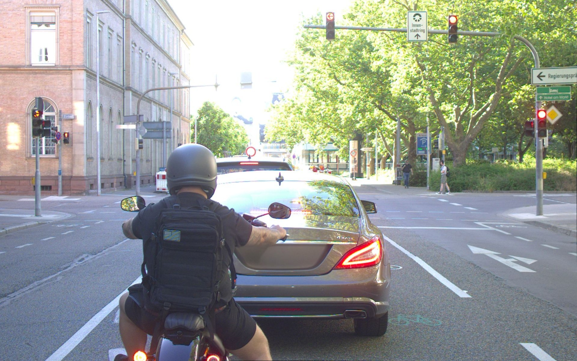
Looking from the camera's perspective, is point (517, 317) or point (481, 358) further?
point (517, 317)

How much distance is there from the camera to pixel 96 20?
161 ft

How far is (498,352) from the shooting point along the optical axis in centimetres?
847

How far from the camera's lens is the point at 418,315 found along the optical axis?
10337 millimetres

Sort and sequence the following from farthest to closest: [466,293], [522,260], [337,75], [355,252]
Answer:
1. [337,75]
2. [522,260]
3. [466,293]
4. [355,252]

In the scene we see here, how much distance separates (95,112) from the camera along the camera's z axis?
4879 cm

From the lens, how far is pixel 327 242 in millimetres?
8051

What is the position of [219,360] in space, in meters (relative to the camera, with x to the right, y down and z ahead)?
(-0.32, 0.86, 4.85)

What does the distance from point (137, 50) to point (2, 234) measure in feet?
127

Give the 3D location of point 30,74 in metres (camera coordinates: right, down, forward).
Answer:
(-12.01, -4.76, 48.35)

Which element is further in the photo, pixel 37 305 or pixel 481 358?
pixel 37 305

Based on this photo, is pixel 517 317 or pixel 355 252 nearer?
pixel 355 252

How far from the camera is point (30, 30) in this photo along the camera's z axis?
158 ft

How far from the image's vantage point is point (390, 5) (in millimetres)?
52801

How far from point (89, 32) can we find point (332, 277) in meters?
42.1

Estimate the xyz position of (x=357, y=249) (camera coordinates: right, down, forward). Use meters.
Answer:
(0.55, 0.56, 8.03)

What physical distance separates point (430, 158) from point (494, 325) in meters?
63.2

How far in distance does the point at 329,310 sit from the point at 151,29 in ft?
194

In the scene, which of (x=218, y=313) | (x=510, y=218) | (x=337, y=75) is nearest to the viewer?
(x=218, y=313)

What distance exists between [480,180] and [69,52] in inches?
868

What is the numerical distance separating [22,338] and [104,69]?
43387 mm

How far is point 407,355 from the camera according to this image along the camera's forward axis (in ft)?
27.1

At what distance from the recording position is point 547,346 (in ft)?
28.8
